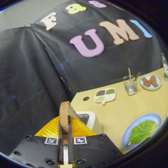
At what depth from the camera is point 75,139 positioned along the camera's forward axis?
0.062 metres

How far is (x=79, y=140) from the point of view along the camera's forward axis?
0.061 meters

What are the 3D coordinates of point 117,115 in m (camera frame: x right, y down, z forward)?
(0.195, 0.184, 0.354)

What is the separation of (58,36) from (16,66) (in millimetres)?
612

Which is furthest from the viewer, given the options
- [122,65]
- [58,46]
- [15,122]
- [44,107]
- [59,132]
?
[58,46]

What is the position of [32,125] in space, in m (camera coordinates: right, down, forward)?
(-0.408, 0.417, 0.444)

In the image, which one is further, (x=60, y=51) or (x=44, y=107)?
(x=60, y=51)

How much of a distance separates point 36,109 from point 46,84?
0.988 ft

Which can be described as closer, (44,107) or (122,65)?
(44,107)

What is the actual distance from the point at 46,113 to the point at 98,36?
100.0 centimetres

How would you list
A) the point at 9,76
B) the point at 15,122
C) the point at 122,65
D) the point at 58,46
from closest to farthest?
the point at 15,122
the point at 9,76
the point at 122,65
the point at 58,46

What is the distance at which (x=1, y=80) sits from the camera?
0.328 metres

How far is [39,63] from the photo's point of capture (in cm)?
68.6

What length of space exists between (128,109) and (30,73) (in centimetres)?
83.3

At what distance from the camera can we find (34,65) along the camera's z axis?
0.628 meters

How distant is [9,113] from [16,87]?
0.870 ft

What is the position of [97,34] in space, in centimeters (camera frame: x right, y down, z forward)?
(17.2, -55.8, 60.6)

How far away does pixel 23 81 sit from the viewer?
1.681ft

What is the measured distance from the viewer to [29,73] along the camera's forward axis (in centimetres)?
57.6

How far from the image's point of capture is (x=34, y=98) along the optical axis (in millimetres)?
560

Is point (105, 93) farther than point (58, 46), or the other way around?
point (58, 46)

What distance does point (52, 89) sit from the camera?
741mm

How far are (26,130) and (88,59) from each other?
3.203 ft
